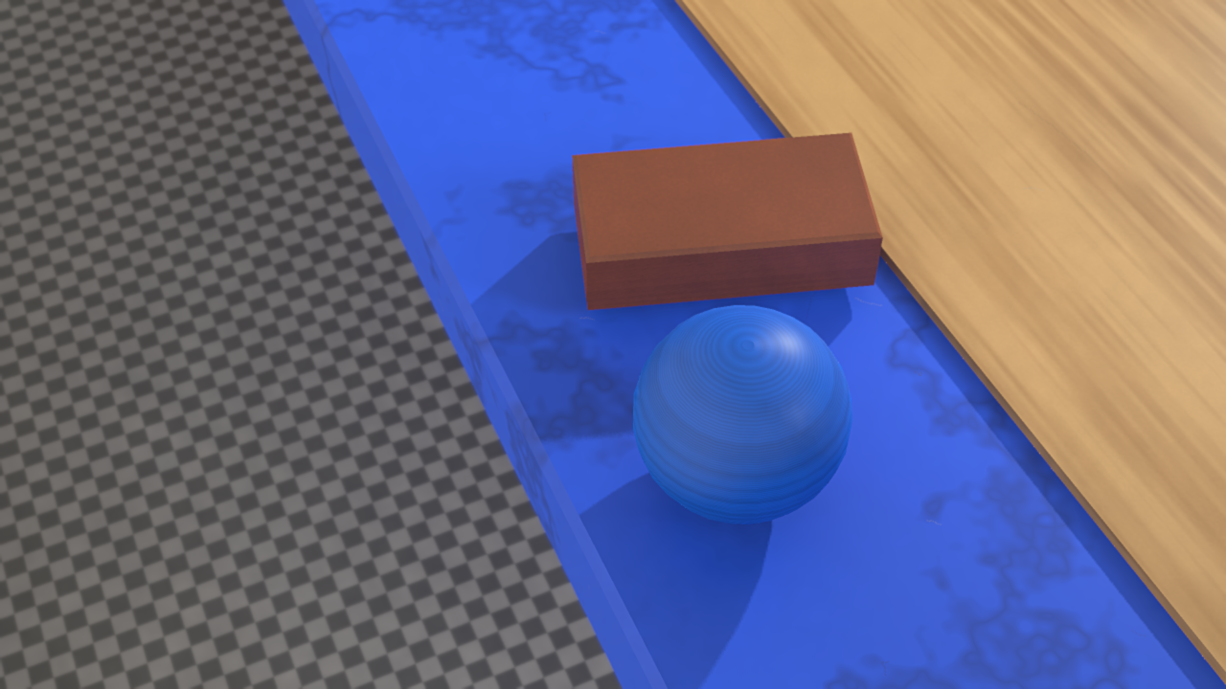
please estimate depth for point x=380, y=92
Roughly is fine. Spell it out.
Thirty-seven centimetres.

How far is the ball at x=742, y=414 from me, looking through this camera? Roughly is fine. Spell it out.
Twenty-seven centimetres.

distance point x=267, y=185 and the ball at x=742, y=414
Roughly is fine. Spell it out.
One hundred eighteen centimetres.

